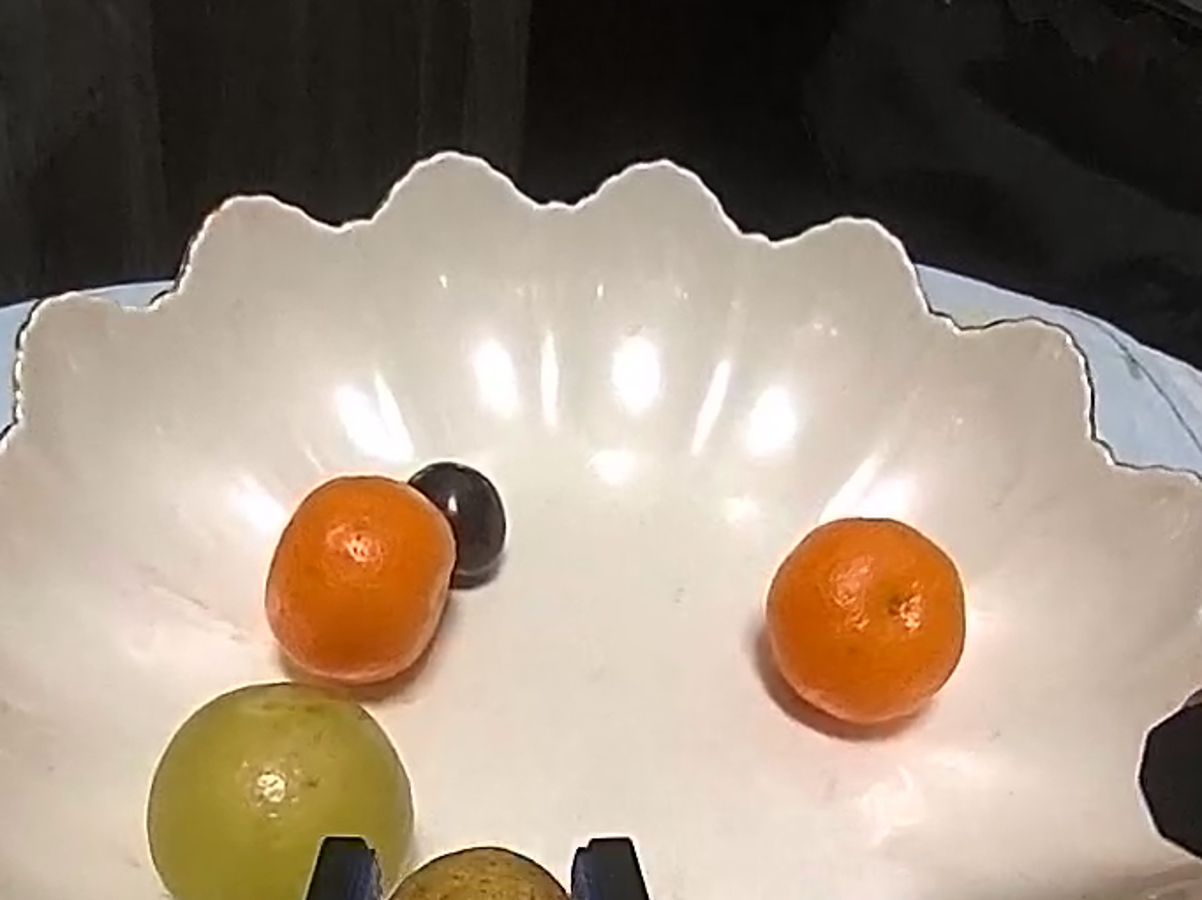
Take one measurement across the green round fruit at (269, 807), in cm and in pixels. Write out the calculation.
Real size ≈ 4.7 cm
Opposite edges: (159, 876), (385, 736)
Apparent size = √((385 − 159)² + (876 − 736)²) = 266 px
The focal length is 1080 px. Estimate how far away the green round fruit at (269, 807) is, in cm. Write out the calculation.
Depth = focal length × real size ÷ apparent size = 1080 × 4.7 ÷ 266 = 19.1 cm
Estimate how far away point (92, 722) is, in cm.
21.4
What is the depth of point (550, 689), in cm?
24.5
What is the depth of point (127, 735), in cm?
21.9
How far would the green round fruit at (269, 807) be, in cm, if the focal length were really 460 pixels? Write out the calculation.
Depth = focal length × real size ÷ apparent size = 460 × 4.7 ÷ 266 = 8.1 cm
